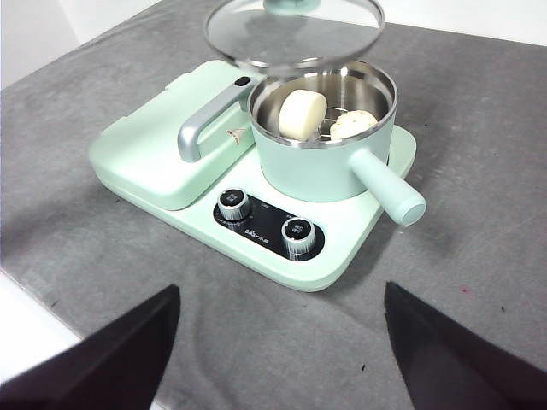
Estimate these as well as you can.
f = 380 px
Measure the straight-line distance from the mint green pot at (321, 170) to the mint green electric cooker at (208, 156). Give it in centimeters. 14 cm
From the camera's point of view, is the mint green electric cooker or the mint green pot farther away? the mint green electric cooker
